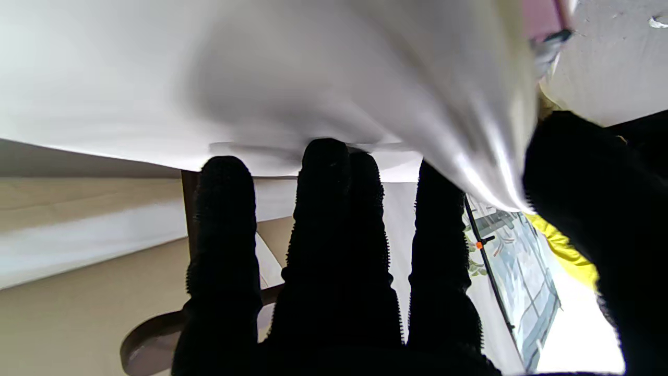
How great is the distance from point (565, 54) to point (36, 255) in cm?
58.9

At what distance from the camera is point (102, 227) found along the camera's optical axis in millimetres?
350

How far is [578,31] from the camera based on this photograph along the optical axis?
0.24 meters

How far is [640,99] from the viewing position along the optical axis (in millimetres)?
485

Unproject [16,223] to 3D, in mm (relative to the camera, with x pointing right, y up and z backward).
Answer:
(-348, -41, -300)

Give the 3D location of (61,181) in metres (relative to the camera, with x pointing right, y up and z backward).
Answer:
(-0.326, 0.003, -0.328)

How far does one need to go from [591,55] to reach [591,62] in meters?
0.02

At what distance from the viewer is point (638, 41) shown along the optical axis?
0.28m

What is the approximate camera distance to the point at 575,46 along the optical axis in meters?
0.26

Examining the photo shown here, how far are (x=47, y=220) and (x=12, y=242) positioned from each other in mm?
34

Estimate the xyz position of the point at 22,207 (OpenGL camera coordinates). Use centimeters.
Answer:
(-35.1, -2.5, -30.8)

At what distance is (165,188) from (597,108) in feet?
2.36

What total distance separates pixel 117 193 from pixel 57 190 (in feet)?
0.18

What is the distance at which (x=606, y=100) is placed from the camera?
17.78 inches

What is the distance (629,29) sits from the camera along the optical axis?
0.831 ft

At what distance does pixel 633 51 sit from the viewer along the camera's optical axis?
30.2 centimetres

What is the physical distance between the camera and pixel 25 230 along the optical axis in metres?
0.30

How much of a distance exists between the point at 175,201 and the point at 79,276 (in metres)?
0.14
